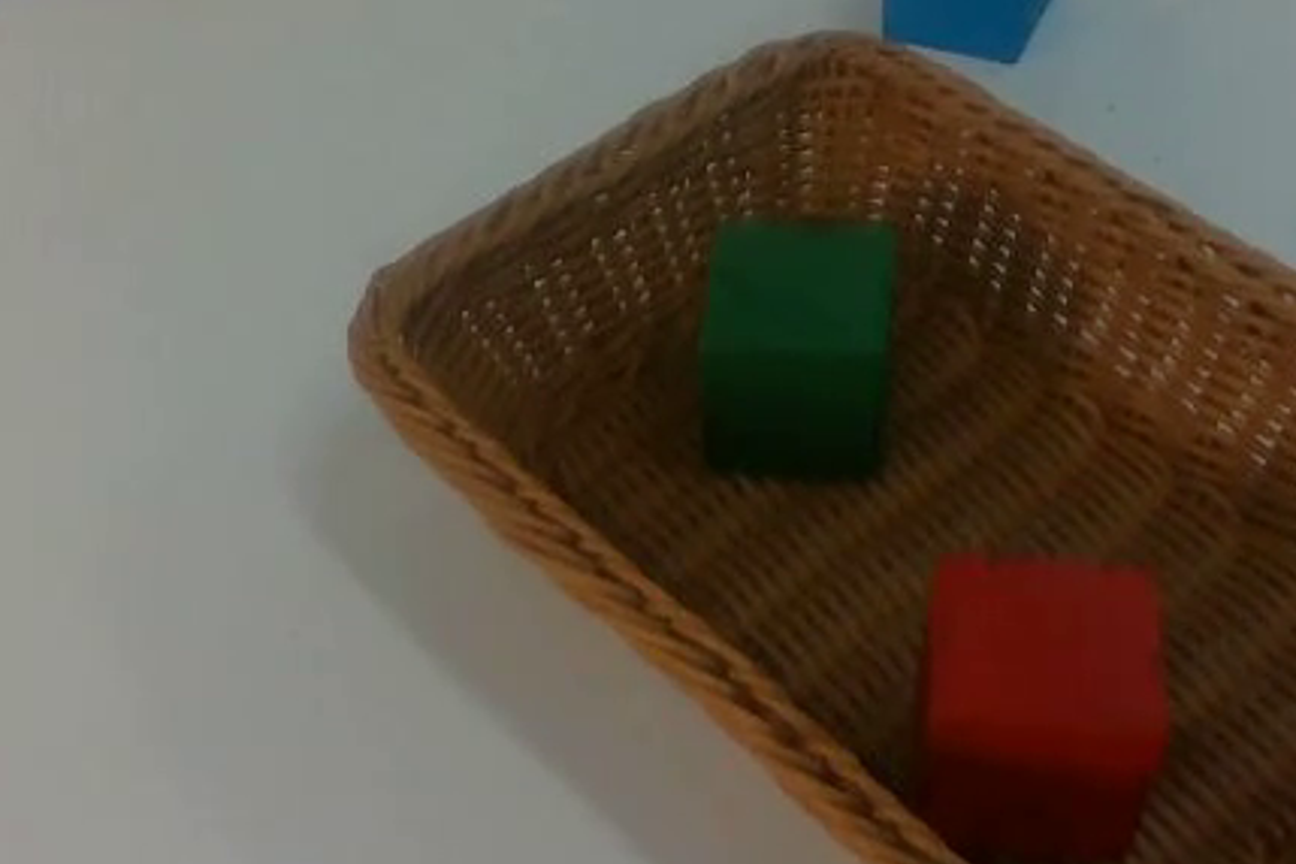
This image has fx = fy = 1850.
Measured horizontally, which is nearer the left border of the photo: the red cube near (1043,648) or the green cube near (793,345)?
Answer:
the green cube
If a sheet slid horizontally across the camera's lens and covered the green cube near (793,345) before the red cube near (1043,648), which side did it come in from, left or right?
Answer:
left
